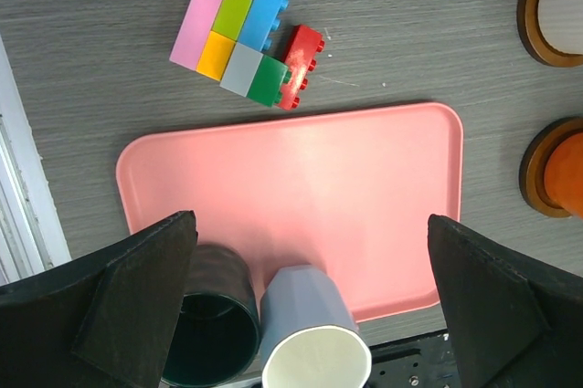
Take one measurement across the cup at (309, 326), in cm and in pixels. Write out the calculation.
Actual size ≈ 7.2 cm
Endpoints: (263, 326), (356, 326)
Size in pixels = 356 - 263 = 93 px
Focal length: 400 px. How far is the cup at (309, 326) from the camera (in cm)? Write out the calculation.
Distance from the camera = focal length · actual size / size in pixels = 400 · 7.2 / 93 = 31.0 cm
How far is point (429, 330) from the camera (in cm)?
45.3
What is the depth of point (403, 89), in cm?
35.9
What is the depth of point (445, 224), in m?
0.129
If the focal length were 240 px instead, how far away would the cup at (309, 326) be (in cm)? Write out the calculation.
Distance from the camera = focal length · actual size / size in pixels = 240 · 7.2 / 93 = 18.6 cm
